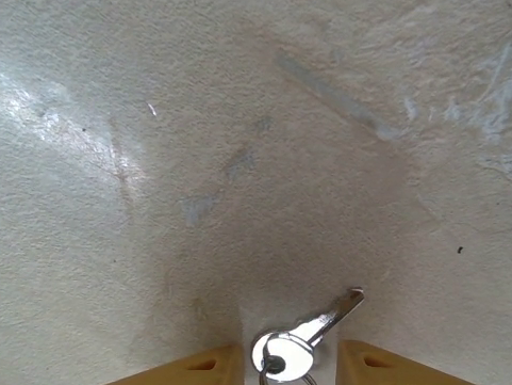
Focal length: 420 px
In the wrist camera view, aligning the jaws with the key takes a move of 0.1cm left and 0.3cm up.
